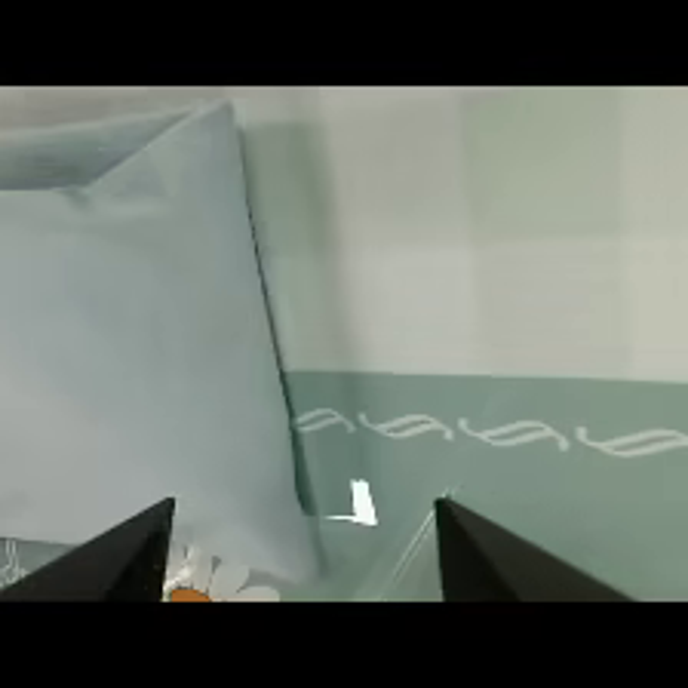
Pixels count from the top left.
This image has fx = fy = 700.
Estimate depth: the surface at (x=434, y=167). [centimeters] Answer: 18.8
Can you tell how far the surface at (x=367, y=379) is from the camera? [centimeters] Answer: 22.6
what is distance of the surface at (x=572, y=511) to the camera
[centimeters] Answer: 20.8
